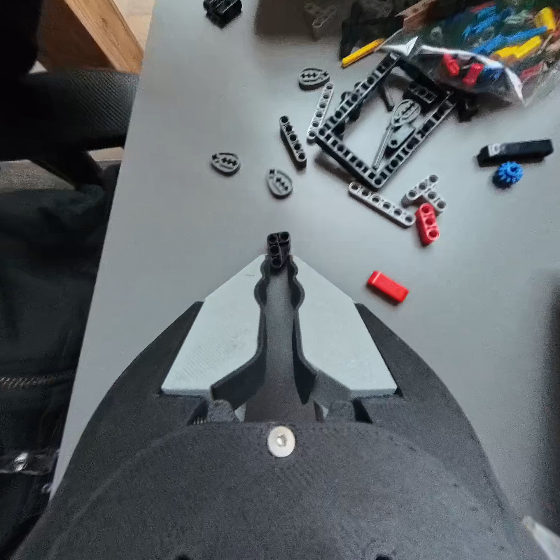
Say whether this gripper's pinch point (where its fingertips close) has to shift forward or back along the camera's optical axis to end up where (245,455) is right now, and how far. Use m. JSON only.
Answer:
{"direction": "back", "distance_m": 0.105}

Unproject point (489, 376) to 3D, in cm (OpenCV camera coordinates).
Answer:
(11.7, 5.4, 13.1)

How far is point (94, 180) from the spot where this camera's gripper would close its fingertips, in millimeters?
352

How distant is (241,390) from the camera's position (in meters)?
0.070

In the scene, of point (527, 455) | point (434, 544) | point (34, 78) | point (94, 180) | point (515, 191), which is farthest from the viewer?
point (94, 180)

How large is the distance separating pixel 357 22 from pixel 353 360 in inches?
9.57

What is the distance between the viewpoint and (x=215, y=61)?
0.192 meters

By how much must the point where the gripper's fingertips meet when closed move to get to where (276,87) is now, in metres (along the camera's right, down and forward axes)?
(-0.002, -0.134, 0.029)

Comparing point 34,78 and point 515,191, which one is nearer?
point 515,191

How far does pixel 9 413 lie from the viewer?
0.467 feet

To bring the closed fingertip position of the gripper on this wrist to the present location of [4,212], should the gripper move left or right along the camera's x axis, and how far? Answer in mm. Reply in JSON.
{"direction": "left", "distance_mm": 185}

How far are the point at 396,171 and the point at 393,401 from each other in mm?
151

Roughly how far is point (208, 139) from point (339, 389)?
0.193m

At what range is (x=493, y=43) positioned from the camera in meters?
0.142

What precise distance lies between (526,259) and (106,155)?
1412 mm

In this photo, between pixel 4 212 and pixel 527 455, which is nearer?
pixel 527 455

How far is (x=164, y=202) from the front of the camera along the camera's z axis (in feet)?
0.570

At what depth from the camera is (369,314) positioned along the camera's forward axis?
9.0cm

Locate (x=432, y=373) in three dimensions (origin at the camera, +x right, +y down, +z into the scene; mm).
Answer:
(44, 27, 68)

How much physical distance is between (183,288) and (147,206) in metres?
0.070

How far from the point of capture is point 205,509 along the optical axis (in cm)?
4.1

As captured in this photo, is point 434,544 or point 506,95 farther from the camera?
point 506,95

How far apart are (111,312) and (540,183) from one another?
0.956ft

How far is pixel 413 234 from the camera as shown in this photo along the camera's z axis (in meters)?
0.150

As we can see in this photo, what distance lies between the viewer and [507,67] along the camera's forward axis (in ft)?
0.451

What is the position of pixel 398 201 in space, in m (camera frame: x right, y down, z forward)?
(0.078, -0.052, 0.156)

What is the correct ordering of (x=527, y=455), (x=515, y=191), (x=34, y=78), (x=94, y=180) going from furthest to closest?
(x=94, y=180) → (x=34, y=78) → (x=515, y=191) → (x=527, y=455)
